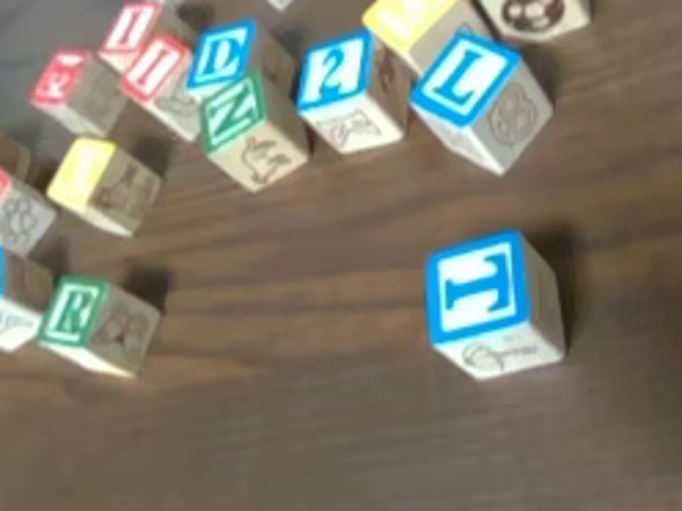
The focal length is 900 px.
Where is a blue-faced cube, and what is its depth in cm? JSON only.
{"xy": [493, 314], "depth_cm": 24.6}
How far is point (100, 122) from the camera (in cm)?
42.9
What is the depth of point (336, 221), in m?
0.33
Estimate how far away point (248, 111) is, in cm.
33.8
